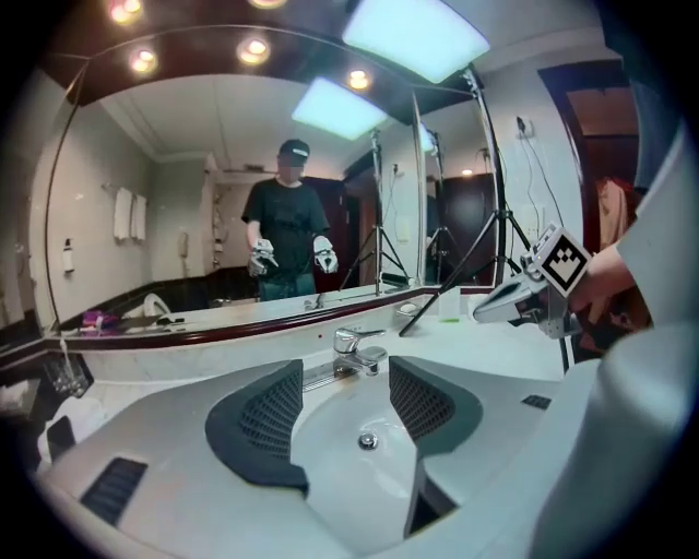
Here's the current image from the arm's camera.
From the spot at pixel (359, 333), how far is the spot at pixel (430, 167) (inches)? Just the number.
41
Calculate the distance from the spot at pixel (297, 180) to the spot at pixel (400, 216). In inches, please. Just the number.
29
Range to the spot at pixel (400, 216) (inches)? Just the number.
42
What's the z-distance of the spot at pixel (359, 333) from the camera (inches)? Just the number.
14
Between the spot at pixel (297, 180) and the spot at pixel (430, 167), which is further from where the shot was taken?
spot at pixel (297, 180)
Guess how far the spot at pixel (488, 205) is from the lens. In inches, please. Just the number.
26
